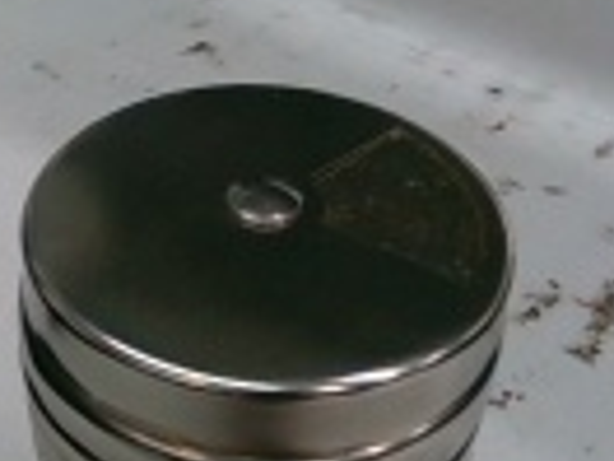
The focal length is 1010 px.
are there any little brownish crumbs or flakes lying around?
yes, there are some

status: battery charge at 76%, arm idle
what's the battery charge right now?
the battery charge is at 76%.

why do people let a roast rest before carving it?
resting helps the meat hold on to its juices when it's cut.

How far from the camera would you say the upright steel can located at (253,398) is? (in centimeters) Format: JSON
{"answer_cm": 7.0}

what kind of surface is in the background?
a pale surface with scattered dark bits

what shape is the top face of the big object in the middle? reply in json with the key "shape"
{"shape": "round"}

